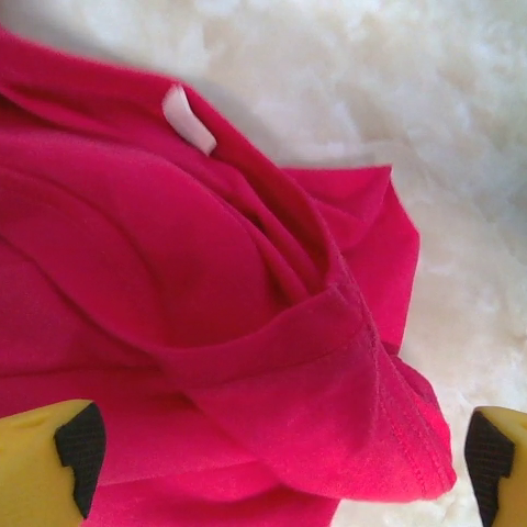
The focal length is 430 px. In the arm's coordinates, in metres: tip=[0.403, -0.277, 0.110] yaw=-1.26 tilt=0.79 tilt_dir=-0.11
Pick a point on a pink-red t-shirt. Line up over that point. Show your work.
Pink-red t-shirt: pixel (157, 273)
Spot straight below the gripper: (230, 410)
Gap right in the picture ≈ -0.025 m
Gap up in the picture ≈ 0.042 m
Picture right, in the arm's axes = (cos(yaw), sin(yaw)) = (cos(-1.26), sin(-1.26)) = (0.306, -0.952)
Picture up, in the arm's axes = (-sin(yaw), cos(yaw)) = (0.952, 0.306)
Move = gap right × picture right + gap up × picture up = -0.025 × (0.306, -0.952) + 0.042 × (0.952, 0.306) = (0.032, 0.037) m
Target = tip + move = (0.403, -0.277) + (0.032, 0.037) = (0.435, -0.240) m
Length of the move = √(0.032² + 0.037²) = 0.049 m
Lined up already (within 0.02 m)? 0.049 ≥ 0.02, so no
